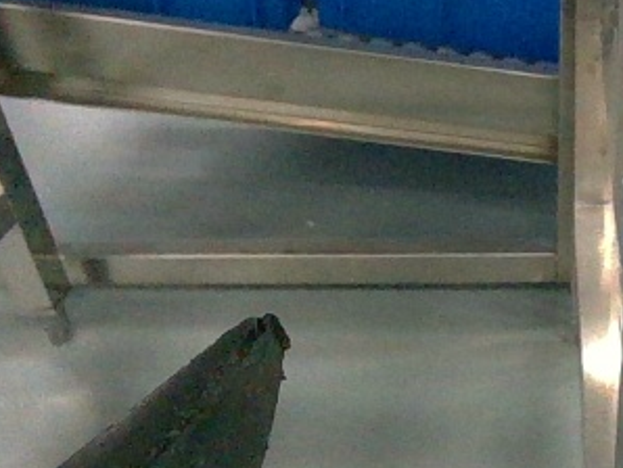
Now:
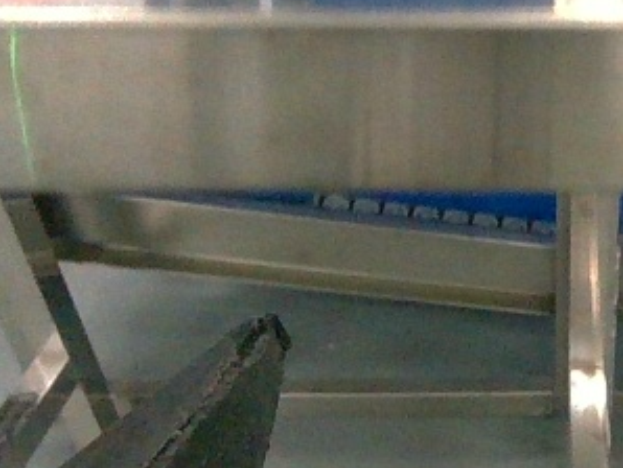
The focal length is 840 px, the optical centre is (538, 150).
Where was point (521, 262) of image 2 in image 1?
[521, 95]
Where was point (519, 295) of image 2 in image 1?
[518, 139]
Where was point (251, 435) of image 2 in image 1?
on the gripper
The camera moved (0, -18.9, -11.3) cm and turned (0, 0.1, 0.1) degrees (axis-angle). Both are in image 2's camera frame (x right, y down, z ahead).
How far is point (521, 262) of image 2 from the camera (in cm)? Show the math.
In image 1: (521, 95)
Lens distortion: small
With the camera's turn undone = (521, 95) rotated by (0, -0.1, -0.1) degrees = (519, 95)
Disparity in y = 95 − 262 = -167 px
Pixels from centre = 95 − 150 = -55 px
Depth = (focal length × move down − pixels from centre × move ahead) / disparity = (840 × (-18.9) − (-55) × (-11.3)) / (-167) = (-15876 − 621.5) / (-167) = -16497.5 / (-167) = 98.8 cm
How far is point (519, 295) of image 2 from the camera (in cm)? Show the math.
In image 1: (518, 139)
Lens distortion: small
With the camera's turn undone = (518, 139) rotated by (0, -0.1, -0.1) degrees = (517, 139)
Disparity in y = 139 − 295 = -156 px
Pixels from centre = 139 − 150 = -11 px
Depth = (focal length × move down − pixels from centre × move ahead) / disparity = (840 × (-18.9) − (-11) × (-11.3)) / (-156) = (-15876 − 124.3) / (-156) = -16000.3 / (-156) = 102.6 cm
